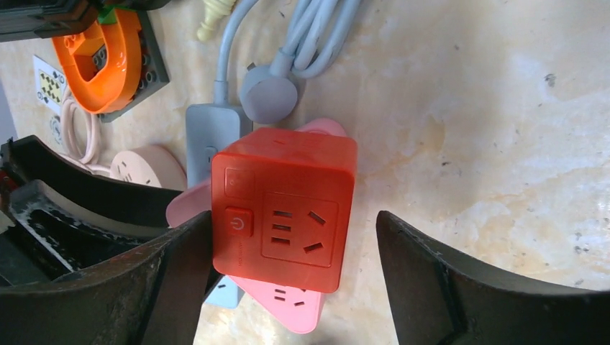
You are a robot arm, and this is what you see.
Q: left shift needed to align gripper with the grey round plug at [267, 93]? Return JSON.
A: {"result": true}
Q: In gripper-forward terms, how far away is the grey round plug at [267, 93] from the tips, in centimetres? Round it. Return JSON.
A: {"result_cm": 8}
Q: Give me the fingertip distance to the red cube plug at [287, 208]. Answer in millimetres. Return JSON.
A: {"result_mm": 25}
